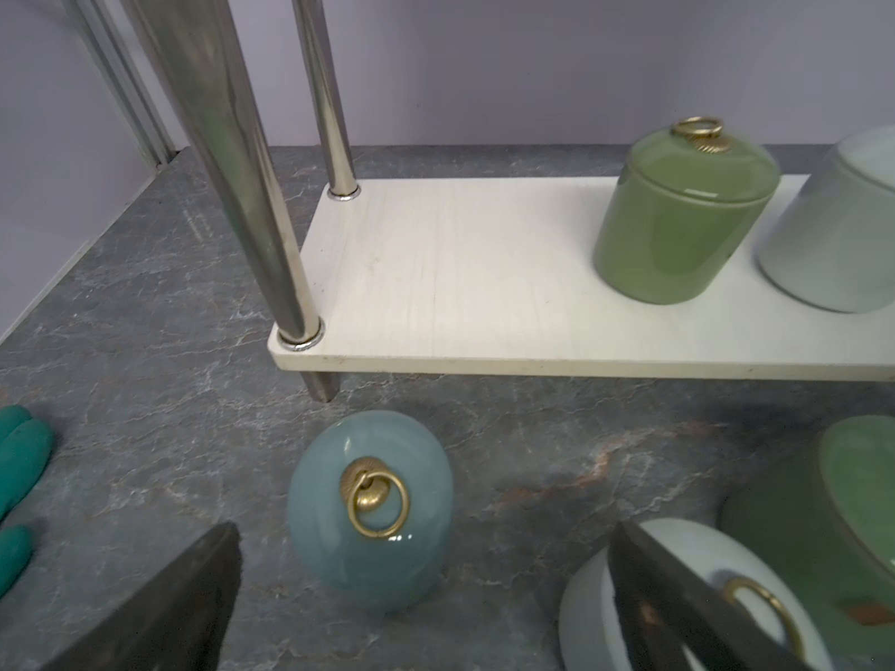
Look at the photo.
planar end effector move to the metal post at 307,29: Left by 7.2 cm / up by 14.3 cm
distance from fingertips to the glossy green ceramic canister at 698,180: 22.0 cm
axial distance tip to the metal post at 307,29: 24.9 cm
